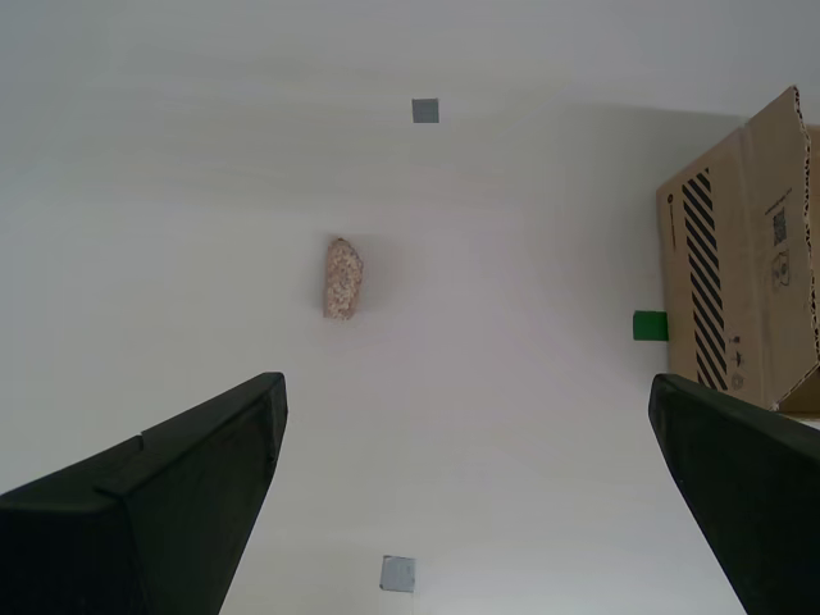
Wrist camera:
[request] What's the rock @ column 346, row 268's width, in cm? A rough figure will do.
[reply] 3 centimeters
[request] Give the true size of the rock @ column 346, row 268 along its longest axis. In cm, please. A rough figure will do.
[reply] 6 centimeters
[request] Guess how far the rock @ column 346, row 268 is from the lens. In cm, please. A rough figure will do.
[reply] 40 centimeters
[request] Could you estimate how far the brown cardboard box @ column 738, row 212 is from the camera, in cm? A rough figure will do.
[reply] 33 centimeters
